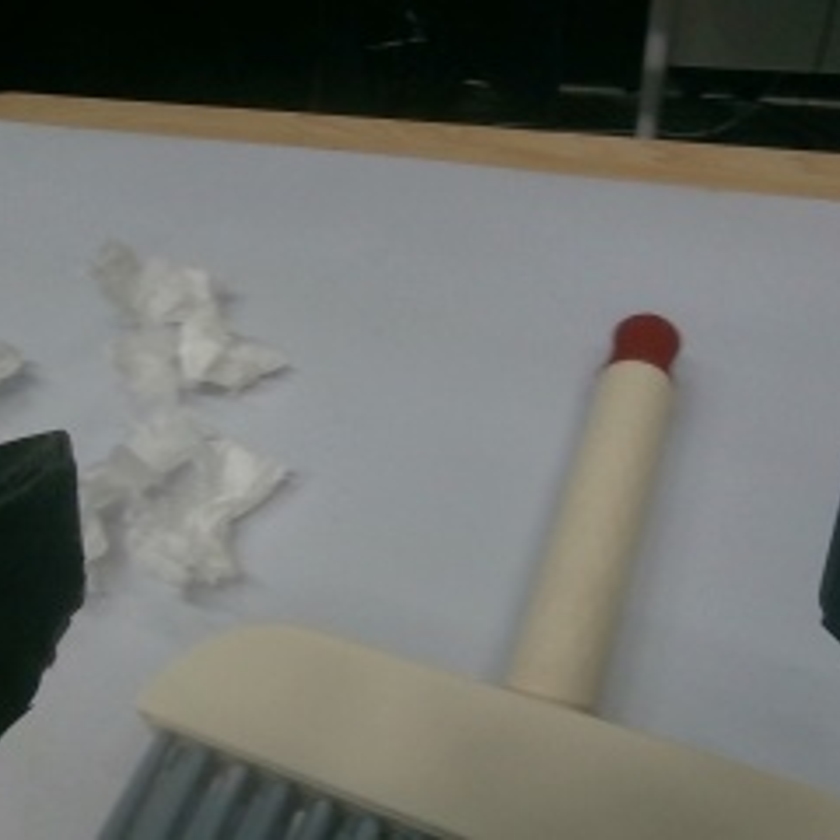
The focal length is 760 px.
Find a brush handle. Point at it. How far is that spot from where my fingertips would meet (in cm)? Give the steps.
Where the fingertips would meet: at (433, 464), depth ≈ 11.2 cm
Brush handle: at (558, 666), depth ≈ 17.7 cm
Ahead = object depth - fingertip depth = 17.7 - 11.2 = 6.5 cm
Right of the fingertips ≈ 3.4 cm
Down from the fingertips ≈ 5.1 cm
Straight-line distance = √(ahead² + right² + down²) = √(6.5² + 3.4² + 5.1²) = 8.9 cm
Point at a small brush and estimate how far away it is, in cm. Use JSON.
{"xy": [327, 743], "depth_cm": 15.1}
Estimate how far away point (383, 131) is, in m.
0.493
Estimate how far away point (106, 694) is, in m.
0.187
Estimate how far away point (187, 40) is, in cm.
145.1
